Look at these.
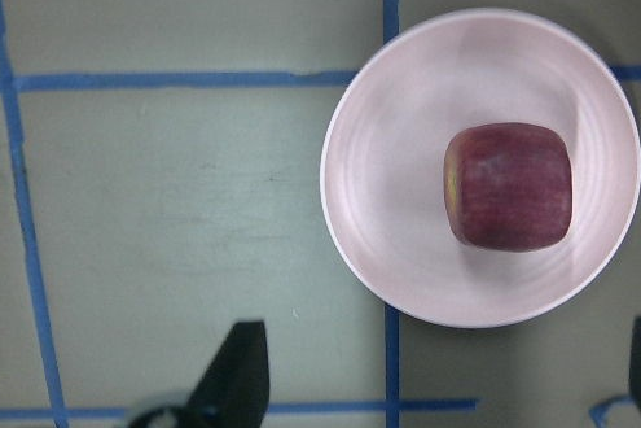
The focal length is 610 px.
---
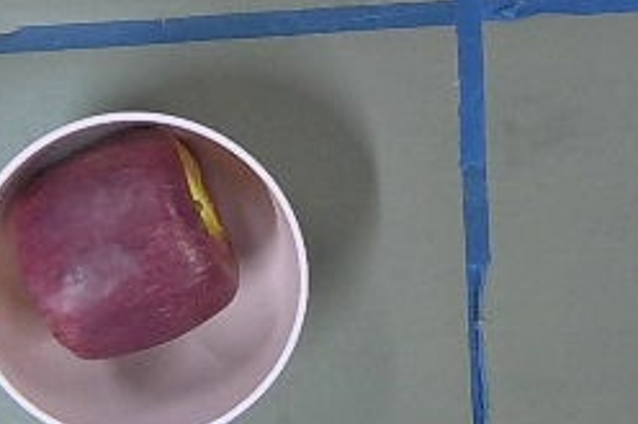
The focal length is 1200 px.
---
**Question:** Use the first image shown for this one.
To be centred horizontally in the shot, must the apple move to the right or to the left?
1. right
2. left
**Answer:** 2

